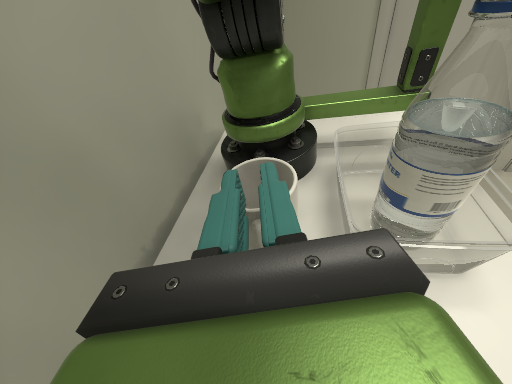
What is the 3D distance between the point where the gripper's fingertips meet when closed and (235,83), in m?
0.177

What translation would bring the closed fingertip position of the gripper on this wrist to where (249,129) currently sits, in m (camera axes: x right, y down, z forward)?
(-0.006, -0.079, 0.127)

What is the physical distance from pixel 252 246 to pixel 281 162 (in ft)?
0.327

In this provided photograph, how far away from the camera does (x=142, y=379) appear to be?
0.043m

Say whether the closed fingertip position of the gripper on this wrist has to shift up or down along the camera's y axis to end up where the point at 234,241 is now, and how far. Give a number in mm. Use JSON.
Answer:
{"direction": "down", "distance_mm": 29}

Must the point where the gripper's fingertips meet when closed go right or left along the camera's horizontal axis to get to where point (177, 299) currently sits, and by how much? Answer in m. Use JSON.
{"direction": "left", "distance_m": 0.020}

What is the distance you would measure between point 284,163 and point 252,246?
10.0 centimetres

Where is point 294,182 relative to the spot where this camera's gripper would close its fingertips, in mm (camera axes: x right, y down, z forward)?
(39, -2, 40)

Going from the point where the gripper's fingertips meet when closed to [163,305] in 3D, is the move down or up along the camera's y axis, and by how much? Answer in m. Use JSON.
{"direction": "down", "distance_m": 0.039}

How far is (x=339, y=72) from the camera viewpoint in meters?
0.998

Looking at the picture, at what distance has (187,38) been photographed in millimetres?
387

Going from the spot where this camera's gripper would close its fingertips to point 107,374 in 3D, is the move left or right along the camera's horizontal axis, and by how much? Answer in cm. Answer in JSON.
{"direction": "left", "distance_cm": 3.0}

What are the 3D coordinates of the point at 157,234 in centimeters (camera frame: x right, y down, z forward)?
(-14.8, 6.4, 30.6)

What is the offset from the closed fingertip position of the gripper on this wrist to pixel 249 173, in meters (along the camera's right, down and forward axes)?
(-0.005, -0.015, 0.089)

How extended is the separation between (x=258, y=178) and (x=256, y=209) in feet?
0.259

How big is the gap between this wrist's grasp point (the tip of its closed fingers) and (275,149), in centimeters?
18.0

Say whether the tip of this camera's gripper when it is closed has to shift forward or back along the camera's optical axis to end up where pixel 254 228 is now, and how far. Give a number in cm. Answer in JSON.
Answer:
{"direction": "forward", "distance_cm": 4.5}

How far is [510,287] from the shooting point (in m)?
0.184

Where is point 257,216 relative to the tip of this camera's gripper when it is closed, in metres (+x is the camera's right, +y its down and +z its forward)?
(0.004, 0.029, 0.030)

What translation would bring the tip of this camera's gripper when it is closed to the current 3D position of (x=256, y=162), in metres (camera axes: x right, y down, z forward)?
(0.003, -0.027, 0.081)
